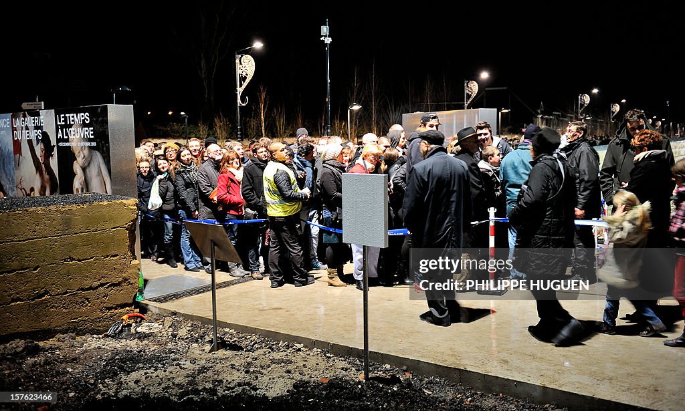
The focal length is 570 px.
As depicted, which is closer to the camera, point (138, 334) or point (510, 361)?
point (510, 361)

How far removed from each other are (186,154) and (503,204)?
212 inches

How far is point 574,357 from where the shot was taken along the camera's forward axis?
531 centimetres

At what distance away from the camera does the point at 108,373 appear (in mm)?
5715

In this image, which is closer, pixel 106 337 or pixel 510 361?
pixel 510 361

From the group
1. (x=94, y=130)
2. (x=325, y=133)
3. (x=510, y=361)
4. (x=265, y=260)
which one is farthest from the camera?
(x=325, y=133)

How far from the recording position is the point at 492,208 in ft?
25.6

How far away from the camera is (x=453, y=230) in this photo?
6.38 metres

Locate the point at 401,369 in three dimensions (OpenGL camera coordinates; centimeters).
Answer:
(56, -156, -546)

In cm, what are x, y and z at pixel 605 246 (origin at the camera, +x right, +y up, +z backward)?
(425, -66, -930)

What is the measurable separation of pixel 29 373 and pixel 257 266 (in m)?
4.17

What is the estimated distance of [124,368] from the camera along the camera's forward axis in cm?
582

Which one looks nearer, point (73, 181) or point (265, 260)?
point (73, 181)

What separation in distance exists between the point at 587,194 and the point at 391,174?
2.73 meters

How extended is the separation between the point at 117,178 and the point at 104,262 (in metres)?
1.29

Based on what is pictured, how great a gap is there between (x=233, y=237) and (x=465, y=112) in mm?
6587

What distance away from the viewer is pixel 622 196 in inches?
226

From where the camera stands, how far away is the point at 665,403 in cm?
433

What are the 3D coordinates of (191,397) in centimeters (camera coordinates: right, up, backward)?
(-132, -168, -501)

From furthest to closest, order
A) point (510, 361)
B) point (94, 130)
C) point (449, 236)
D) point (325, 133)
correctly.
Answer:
point (325, 133) > point (94, 130) > point (449, 236) > point (510, 361)

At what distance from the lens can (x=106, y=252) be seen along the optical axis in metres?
7.19

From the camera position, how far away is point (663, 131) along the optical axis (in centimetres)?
4366

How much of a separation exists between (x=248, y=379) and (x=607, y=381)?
3148 mm
